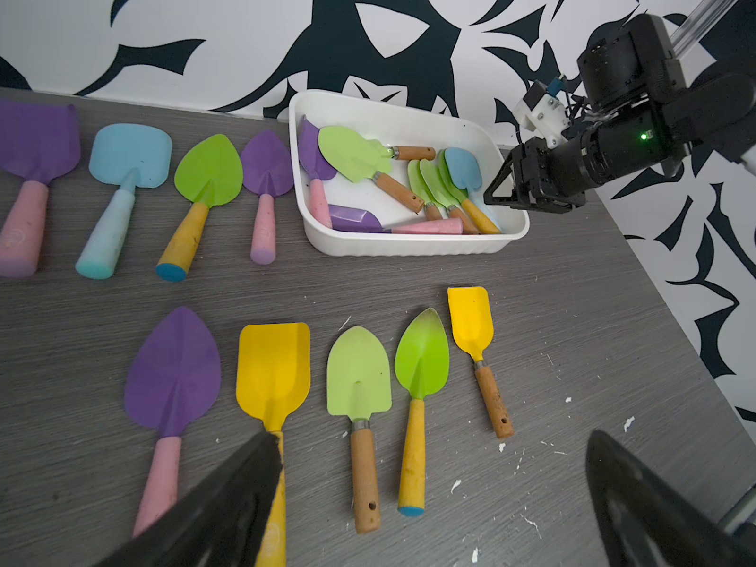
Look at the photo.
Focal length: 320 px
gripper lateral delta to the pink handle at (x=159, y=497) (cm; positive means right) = -20.5
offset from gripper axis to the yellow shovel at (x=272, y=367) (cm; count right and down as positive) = (-15.5, 13.7)
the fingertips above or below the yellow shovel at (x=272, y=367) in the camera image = below
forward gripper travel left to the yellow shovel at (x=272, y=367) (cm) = 18.4
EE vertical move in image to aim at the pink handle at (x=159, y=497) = down
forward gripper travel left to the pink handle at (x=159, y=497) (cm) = 8.2
